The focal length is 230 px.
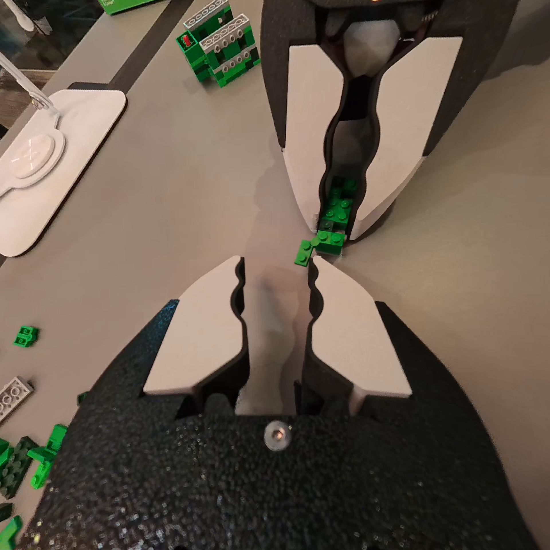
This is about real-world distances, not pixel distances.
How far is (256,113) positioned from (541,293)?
0.240m

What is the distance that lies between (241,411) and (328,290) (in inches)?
3.70

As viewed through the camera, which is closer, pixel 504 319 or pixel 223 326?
pixel 223 326

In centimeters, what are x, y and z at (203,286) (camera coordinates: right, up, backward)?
(-3.1, -0.5, -10.1)

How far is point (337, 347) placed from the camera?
0.243 feet

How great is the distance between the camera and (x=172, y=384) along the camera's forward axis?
0.207ft

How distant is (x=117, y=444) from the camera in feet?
0.168

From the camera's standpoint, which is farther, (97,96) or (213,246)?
(97,96)

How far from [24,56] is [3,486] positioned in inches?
153.30

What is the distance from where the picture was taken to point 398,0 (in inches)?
3.34

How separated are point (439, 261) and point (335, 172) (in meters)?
0.094

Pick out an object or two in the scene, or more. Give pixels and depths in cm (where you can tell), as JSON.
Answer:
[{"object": "grey plate", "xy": [12, 396], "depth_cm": 17.8}, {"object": "strip", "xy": [339, 205], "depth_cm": 14.5}, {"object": "small plate", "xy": [305, 253]}]

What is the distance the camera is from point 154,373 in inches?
2.58

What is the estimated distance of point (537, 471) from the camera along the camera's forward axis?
0.099 m

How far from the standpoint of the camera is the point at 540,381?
108mm

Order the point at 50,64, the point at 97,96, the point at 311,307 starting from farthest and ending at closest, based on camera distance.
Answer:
the point at 50,64 > the point at 97,96 > the point at 311,307

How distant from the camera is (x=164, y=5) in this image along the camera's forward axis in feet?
1.089

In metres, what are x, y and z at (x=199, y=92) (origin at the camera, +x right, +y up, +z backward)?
(-0.080, 0.194, -0.246)
